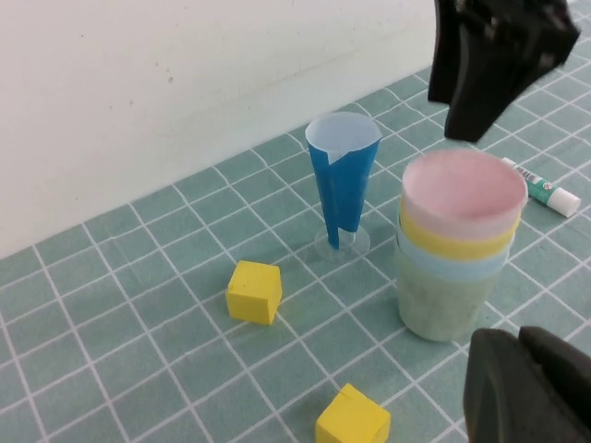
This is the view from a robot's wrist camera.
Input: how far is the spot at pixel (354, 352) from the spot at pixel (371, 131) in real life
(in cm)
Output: About 17.6 centimeters apart.
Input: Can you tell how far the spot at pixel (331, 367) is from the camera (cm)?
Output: About 43.9 centimeters from the camera.
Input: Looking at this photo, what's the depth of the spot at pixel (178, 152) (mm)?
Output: Estimated at 602 millimeters.
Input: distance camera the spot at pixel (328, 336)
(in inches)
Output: Roughly 18.1 inches from the viewpoint.
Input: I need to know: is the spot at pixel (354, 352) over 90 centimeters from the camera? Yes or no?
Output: No.
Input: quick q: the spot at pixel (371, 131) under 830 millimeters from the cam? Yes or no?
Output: Yes.
